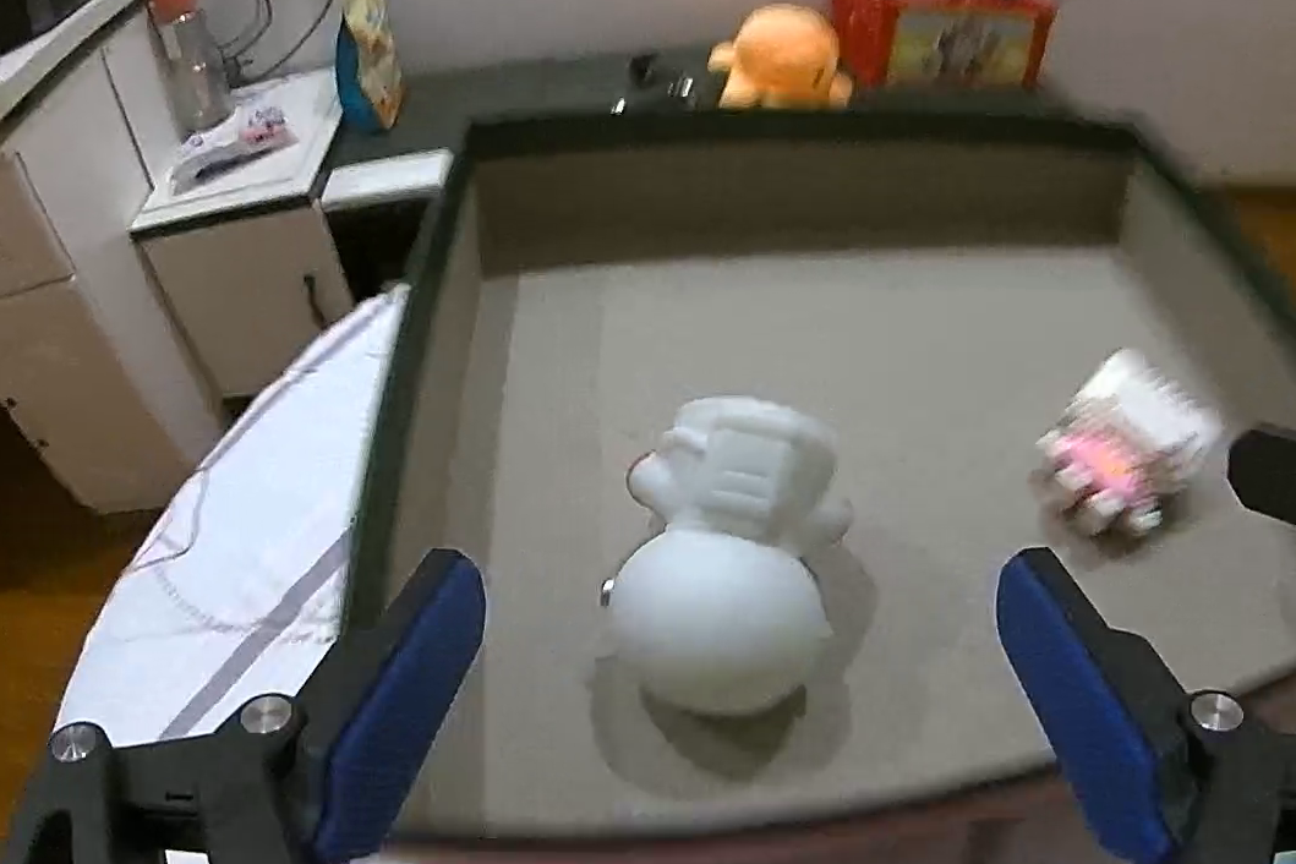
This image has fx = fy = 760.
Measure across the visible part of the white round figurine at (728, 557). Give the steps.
Real size ≈ 6.9 cm
Endpoints: (702, 713), (756, 400)
Size in the image = √((756 − 702)² + (713 − 400)²) = 318 px
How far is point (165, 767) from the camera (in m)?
0.06
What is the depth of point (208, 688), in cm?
15.7
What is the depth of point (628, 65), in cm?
112.4
